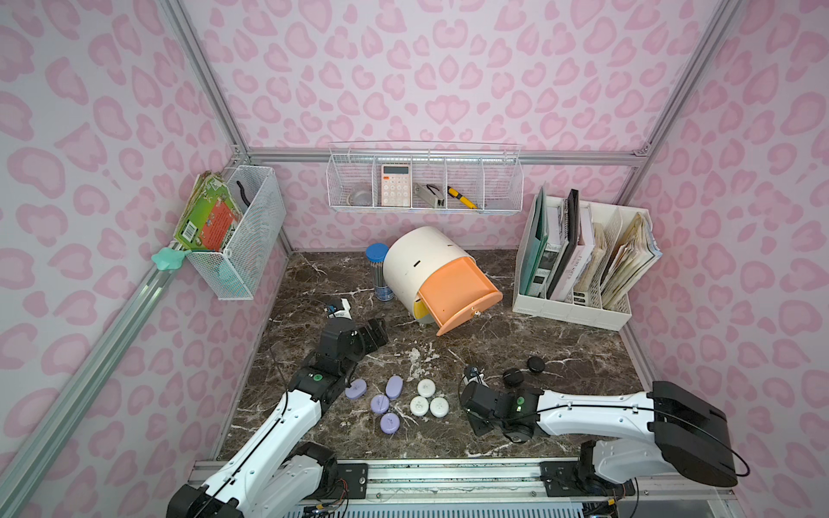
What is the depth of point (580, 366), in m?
0.932
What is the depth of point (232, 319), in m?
0.948
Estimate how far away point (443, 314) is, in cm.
83.9
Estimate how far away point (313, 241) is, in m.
1.245
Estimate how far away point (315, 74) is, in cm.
82.4
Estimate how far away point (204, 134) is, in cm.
82.3
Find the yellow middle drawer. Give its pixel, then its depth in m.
(420, 310), 0.886 m
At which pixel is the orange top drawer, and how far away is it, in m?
(454, 292), 0.880 m
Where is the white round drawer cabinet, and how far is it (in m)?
(412, 255), 0.931 m
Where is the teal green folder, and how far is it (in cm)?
(539, 241), 82.1 cm
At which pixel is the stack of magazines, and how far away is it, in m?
(637, 248), 0.862 m
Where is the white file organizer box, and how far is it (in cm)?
(577, 263), 91.5 cm
